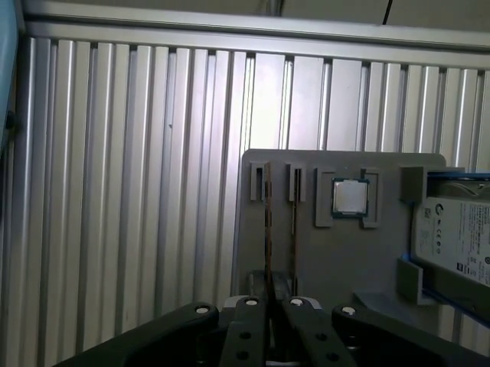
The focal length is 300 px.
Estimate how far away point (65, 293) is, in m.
0.307
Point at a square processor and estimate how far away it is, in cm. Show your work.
Location: (349, 200)
Edge pixels: (349, 217), (350, 178)
Span in the image = √((350 - 349)² + (217 - 178)²) = 39 px
Actual span ≈ 3.7 cm
Distance from the camera = focal length · actual span / span in the image = 300 · 3.7 / 39 = 28.5 cm
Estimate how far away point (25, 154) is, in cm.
30.4
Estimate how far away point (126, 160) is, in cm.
30.4
